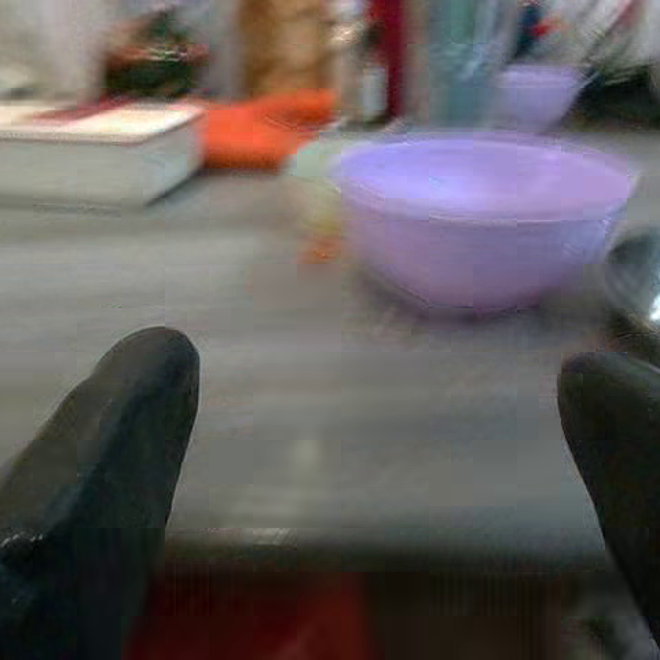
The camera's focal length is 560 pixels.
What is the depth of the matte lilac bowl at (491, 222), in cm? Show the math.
Physical size ≈ 10.5 cm
Endpoints: (349, 222), (613, 222)
Size in the image = 613 − 349 = 264 px
Distance = focal length × physical size / size in the image = 560 × 10.5 / 264 = 22.3 cm
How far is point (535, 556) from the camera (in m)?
0.16
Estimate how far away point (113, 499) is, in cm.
6.5
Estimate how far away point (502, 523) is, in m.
0.16
